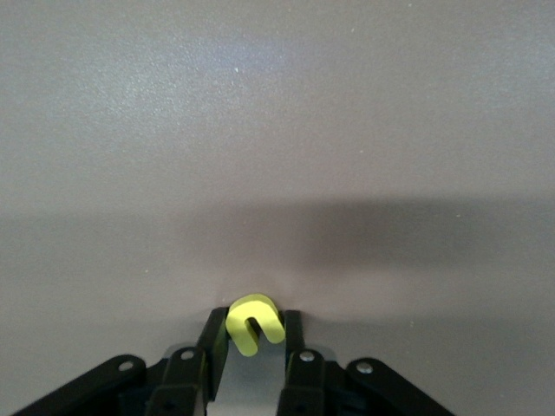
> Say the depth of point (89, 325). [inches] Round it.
6 inches
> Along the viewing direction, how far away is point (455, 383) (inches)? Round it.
6 inches
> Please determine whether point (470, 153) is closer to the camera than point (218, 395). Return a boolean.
true
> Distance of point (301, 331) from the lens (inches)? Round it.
5 inches
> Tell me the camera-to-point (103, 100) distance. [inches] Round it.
6 inches
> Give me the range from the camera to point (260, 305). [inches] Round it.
6 inches
